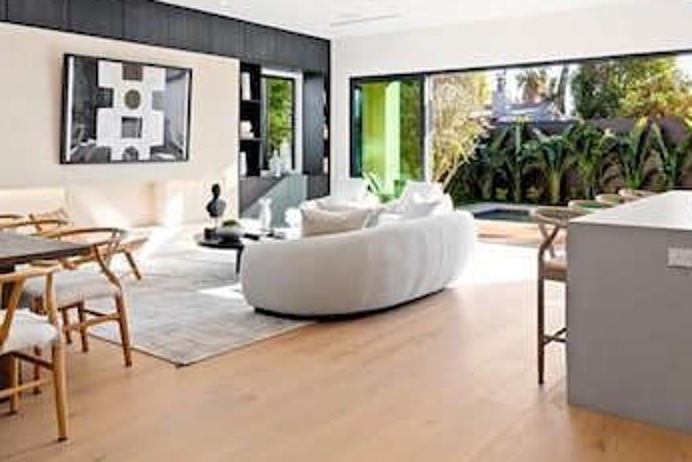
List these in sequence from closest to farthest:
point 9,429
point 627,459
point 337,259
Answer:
point 627,459
point 9,429
point 337,259

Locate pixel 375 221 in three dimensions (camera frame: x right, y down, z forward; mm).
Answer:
(242, -90, 5005)

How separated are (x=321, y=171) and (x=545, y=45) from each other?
12.3 feet

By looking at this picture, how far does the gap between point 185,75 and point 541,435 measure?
19.7ft

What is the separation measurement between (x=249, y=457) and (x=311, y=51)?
23.4 ft

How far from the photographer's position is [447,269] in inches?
207

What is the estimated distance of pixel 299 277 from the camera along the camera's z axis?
4503 millimetres

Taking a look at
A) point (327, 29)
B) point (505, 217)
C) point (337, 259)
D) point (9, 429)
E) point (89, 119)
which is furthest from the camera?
point (505, 217)

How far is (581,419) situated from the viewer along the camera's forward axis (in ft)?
9.50

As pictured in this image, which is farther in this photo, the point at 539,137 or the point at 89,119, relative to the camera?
the point at 539,137

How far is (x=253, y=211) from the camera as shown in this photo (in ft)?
28.1

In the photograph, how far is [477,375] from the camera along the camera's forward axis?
3.50 meters

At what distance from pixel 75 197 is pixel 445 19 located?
4.66 metres

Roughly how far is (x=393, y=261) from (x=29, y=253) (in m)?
2.41

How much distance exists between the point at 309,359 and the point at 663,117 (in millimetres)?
7746

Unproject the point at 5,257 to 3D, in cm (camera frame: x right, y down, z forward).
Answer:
(-145, 9, 292)

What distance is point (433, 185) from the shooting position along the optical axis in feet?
25.6

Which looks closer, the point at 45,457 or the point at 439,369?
the point at 45,457

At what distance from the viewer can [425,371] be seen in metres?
3.60

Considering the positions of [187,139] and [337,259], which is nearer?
[337,259]

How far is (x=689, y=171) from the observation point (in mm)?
8387

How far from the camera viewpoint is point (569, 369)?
302 cm

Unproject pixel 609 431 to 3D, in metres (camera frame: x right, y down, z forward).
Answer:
(1.15, 0.86, 2.77)
